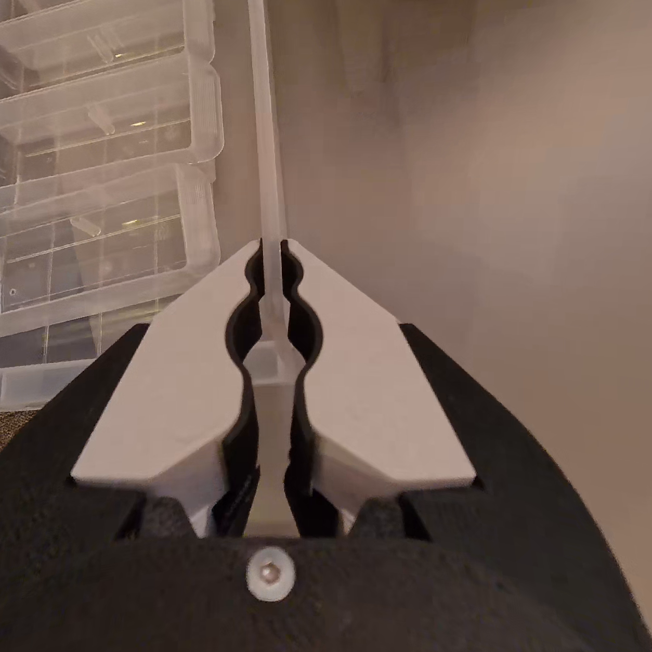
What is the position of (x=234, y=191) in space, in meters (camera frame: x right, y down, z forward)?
(-0.052, -0.075, 0.220)

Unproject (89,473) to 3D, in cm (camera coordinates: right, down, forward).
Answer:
(-3.7, 2.2, 6.3)

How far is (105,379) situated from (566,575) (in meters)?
0.077

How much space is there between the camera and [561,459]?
0.197 metres

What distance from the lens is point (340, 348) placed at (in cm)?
9.0

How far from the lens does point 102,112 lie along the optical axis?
212 millimetres

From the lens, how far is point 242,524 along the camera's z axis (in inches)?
7.93

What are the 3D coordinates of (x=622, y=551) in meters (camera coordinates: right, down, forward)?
(0.113, 0.086, 0.190)

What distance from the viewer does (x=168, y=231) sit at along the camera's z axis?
0.683 ft

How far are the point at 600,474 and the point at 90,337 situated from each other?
0.242 meters

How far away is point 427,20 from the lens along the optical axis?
0.232 meters

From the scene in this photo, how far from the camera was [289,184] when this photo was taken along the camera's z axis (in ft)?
0.740

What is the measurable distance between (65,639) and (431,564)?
1.63 inches

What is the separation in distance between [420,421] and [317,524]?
0.461 ft

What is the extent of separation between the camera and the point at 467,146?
0.720ft

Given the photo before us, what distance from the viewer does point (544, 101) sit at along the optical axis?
0.219 meters
